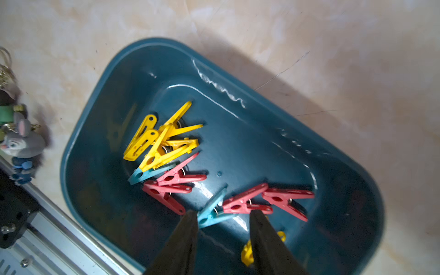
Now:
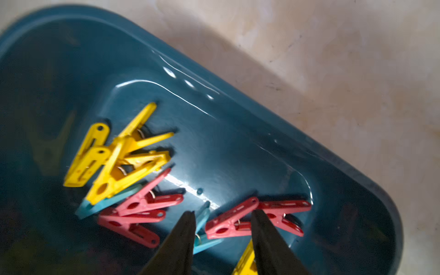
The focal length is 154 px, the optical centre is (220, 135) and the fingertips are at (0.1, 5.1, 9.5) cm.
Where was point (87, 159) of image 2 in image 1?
[142, 138]
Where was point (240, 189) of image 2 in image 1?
[252, 175]
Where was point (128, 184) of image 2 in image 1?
[168, 160]
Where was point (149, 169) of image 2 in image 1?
[184, 150]
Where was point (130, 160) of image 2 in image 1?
[170, 142]
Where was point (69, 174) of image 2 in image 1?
[128, 150]
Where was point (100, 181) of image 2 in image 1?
[149, 155]
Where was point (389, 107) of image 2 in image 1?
[389, 113]
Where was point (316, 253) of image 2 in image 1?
[320, 241]
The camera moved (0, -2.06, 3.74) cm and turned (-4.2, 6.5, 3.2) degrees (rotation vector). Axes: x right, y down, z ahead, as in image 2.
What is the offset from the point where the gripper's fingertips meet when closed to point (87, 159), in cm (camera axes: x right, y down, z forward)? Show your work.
In image 1: (142, 138)
Lens distortion: small
Without the rotation = (142, 138) rotated by (4.2, -6.5, -3.2) degrees = (119, 132)
Shift in x = 119 − 87 = 32 px
Pixels from centre = 119 − 220 = -101 px
Depth = (focal length × move right − pixels from centre × move ahead) / shift = (154 × 0 − (-101) × 3.74) / 32 = (0 − (-377.74)) / 32 = 377.74 / 32 = 11.8 cm
Right of the camera = (x − centre x) × depth / focal length = (87 − 220) × 11.8 / 154 = -10.2 cm
Down from the camera = (y − centre y) × depth / focal length = (159 − 135) × 11.8 / 154 = 1.8 cm
From the fingertips = (right, down, depth) − fingertips = (-10.2, 1.8, 11.8) − (0.1, 5.1, 9.5) = (-10.3, -3.3, 2.3) cm
Would closing now pinch that exact spot? no
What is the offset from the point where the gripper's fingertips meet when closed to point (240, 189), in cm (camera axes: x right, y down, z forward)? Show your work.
In image 1: (252, 175)
Lens distortion: small
Without the rotation = (252, 175) rotated by (4.2, -6.5, -3.2) degrees = (236, 161)
Shift in y = 161 − 189 = -28 px
Pixels from centre = 161 − 135 = 26 px
Depth = (focal length × move down − pixels from centre × move ahead) / shift = (154 × (-2.06) − 26 × 3.74) / (-28) = (-317.24 − 97.24) / (-28) = -414.48 / (-28) = 14.8 cm
Right of the camera ≈ 1.9 cm
Down from the camera ≈ 4.8 cm
From the fingertips = (right, down, depth) − fingertips = (1.9, 4.8, 14.8) − (0.1, 5.1, 9.5) = (1.8, -0.3, 5.3) cm
Would closing now pinch that exact spot? no
